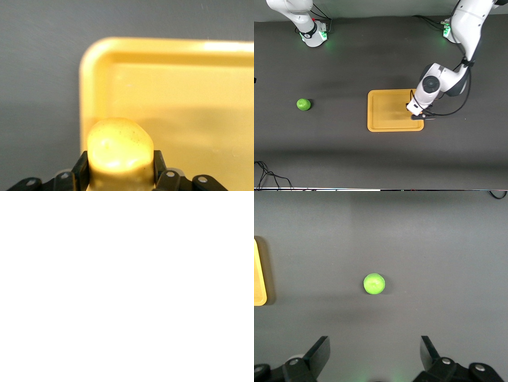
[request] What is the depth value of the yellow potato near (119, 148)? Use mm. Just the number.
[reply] 139
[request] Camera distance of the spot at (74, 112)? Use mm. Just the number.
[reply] 226
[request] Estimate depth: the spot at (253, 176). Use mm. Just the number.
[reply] 224
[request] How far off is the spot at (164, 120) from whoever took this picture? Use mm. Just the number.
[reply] 219
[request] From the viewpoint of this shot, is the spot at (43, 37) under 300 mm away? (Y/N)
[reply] Y
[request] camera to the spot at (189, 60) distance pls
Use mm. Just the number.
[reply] 204
